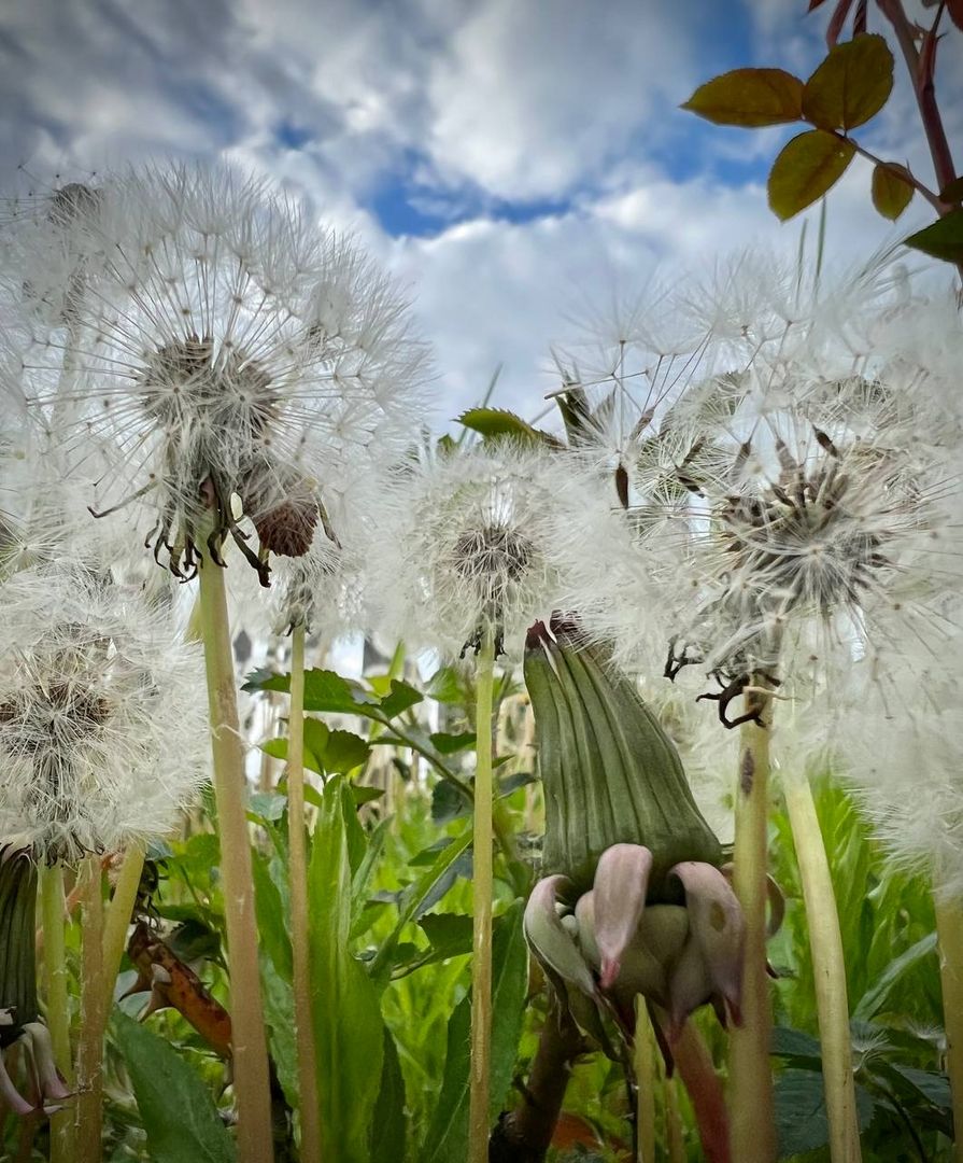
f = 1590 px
How far away from the viewer does the large green bud near x=607, y=768 sit? Answer: roughly 4.7 inches
Q: distance between the large green bud near x=607, y=768 and the spot at pixel x=296, y=387? Answer: roughly 1.6 inches
Give the 3D distance separating the spot at pixel x=255, y=192 and the spot at pixel x=388, y=585. Answer: roughly 1.5 inches
